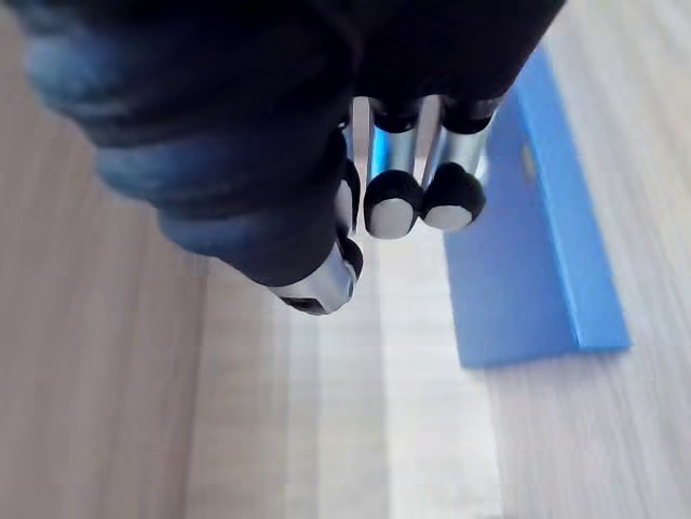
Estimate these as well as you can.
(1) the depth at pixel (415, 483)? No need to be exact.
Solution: Roughly 38 cm
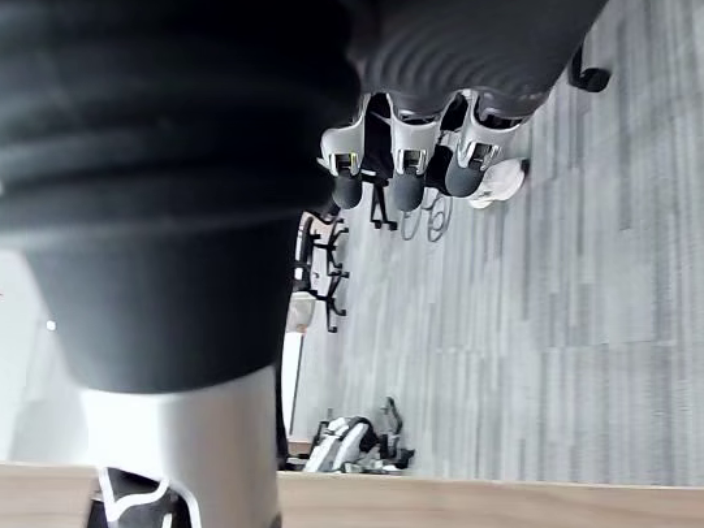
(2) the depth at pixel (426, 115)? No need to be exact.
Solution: Roughly 11 cm
